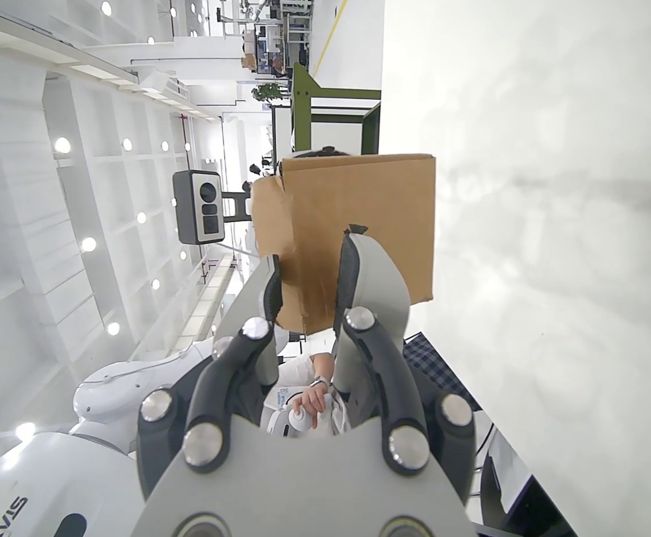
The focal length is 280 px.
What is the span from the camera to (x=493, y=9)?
0.817 ft

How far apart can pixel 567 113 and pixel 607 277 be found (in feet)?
0.426

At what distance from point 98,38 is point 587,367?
258.05 inches

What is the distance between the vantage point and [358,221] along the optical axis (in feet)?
0.461

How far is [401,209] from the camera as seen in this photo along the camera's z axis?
0.148 metres

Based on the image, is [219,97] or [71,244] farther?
[219,97]

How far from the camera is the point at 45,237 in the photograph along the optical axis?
3.553m

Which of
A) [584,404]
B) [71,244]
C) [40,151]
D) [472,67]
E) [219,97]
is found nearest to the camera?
[584,404]

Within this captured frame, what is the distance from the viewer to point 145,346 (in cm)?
515.1

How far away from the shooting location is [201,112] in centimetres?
594.2

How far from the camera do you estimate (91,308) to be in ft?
13.783

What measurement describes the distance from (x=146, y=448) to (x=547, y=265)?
29.3 centimetres

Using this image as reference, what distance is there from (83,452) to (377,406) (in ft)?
1.361

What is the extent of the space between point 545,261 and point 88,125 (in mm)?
6008

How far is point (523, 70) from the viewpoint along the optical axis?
22.9 centimetres

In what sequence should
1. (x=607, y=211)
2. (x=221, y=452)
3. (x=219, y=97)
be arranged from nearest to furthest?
(x=221, y=452), (x=607, y=211), (x=219, y=97)

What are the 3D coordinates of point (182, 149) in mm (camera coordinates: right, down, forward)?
(-3528, -2915, 6436)

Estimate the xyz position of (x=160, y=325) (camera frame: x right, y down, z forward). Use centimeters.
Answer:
(-346.9, 120.7, 558.5)

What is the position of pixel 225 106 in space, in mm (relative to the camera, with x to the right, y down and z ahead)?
(-2274, -3677, 5903)

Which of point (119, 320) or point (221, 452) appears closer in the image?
point (221, 452)

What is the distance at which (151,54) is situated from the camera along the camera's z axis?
455.0 cm

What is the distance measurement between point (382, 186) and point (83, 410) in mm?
531

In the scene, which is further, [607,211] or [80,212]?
[80,212]
